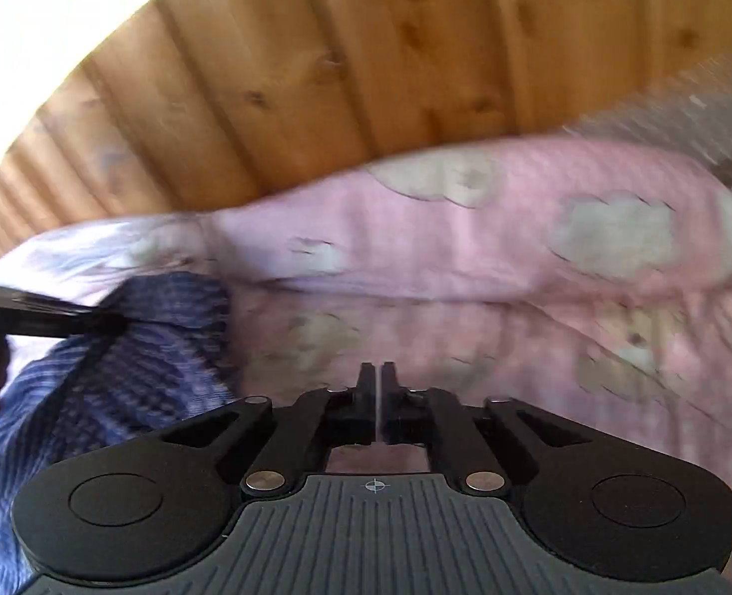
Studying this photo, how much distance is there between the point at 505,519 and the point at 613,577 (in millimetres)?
21

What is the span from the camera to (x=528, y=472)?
0.063m

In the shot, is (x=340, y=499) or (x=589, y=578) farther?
(x=340, y=499)

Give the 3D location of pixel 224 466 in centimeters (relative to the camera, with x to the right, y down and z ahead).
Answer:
(-2.8, 3.3, 6.4)

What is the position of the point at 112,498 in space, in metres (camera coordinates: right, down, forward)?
(-0.046, 0.035, 0.048)

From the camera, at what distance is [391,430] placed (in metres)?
0.096

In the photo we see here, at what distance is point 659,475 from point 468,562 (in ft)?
0.141

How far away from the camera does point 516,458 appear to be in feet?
0.223

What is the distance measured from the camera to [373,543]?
4.6 centimetres

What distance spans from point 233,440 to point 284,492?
0.77 inches

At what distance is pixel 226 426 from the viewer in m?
0.079

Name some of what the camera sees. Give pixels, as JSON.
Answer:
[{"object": "pink blanket", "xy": [472, 254]}]

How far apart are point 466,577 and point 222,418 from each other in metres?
0.064

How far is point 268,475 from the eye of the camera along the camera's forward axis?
6.0 centimetres

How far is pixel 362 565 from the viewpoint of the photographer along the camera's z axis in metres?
0.042

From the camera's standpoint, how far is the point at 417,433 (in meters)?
0.094

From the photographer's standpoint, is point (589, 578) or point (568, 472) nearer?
point (589, 578)
